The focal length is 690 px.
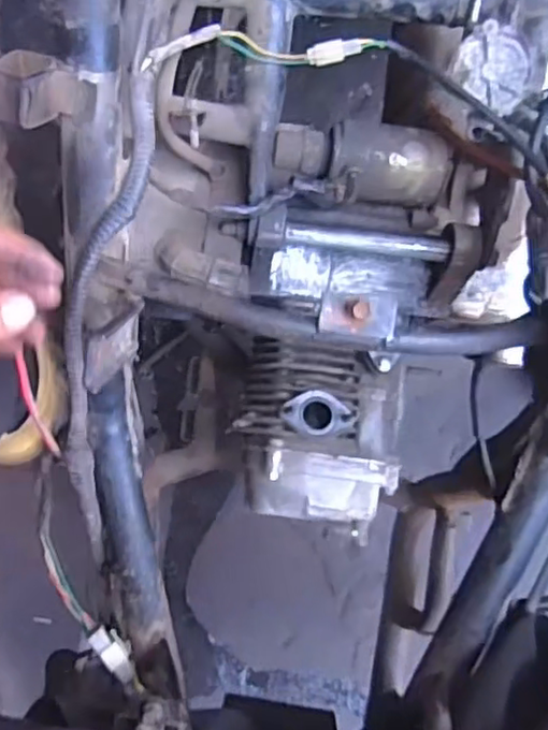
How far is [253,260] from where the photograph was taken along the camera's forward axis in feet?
1.743

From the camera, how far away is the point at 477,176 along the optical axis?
555 mm

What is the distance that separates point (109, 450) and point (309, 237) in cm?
21.7

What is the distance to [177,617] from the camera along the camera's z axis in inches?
37.30

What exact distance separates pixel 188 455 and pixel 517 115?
446mm

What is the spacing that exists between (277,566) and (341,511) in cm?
48.6

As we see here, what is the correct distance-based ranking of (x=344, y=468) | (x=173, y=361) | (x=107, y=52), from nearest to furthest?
(x=107, y=52), (x=344, y=468), (x=173, y=361)

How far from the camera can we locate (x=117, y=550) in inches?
19.97

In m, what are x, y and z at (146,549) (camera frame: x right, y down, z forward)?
(-0.096, 0.137, 0.515)

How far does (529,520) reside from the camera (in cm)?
52.1

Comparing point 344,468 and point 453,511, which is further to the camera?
point 453,511

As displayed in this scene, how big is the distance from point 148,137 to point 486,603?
0.403 meters

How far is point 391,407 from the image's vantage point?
567 mm

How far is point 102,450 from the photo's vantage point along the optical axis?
0.492 m

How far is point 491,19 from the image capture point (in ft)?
1.455

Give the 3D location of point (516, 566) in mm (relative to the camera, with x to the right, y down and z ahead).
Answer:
(171, 143, 528)

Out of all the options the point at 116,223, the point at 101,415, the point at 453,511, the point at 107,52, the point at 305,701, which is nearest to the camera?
the point at 107,52

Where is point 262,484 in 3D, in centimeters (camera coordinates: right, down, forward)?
(-1.1, 9.2, 54.1)

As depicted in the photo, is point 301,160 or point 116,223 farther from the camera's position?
point 301,160

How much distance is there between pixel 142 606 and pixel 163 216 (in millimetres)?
295

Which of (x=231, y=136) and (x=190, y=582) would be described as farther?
(x=190, y=582)

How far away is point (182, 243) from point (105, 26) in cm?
20.7

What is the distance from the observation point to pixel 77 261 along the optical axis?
1.338 ft
